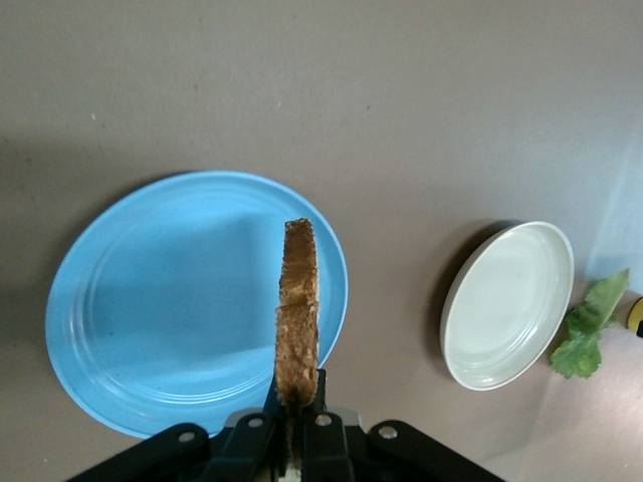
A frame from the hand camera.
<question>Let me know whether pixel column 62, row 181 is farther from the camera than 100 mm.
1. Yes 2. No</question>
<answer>1</answer>
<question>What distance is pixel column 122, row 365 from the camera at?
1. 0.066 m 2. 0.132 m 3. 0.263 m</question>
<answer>3</answer>
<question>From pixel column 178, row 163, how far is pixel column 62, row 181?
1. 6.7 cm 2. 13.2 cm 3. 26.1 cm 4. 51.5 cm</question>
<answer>1</answer>
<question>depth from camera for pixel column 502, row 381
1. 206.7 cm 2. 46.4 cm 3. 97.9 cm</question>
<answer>2</answer>
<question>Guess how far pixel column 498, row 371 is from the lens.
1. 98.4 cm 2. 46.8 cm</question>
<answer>2</answer>
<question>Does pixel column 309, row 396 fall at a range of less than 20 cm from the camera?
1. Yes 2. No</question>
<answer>1</answer>
